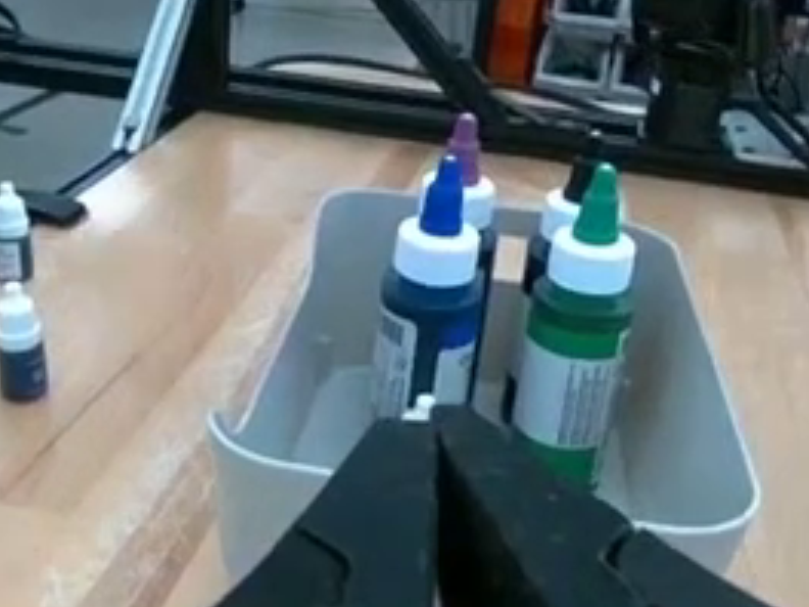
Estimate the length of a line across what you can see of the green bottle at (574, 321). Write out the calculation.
Real size ≈ 3.3 cm
Opposite edges: (528, 314), (627, 331)
Size in the image = √((627 − 528)² + (331 − 314)²) = 100 px
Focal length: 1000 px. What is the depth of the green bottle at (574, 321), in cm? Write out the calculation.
Distance = focal length × real size / size in the image = 1000 × 3.3 / 100 = 33.0 cm
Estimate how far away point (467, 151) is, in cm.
35.6
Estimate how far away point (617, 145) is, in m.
0.69
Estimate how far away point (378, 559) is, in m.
0.07
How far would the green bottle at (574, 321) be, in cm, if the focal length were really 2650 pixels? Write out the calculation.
Distance = focal length × real size / size in the image = 2650 × 3.3 / 100 = 87.5 cm
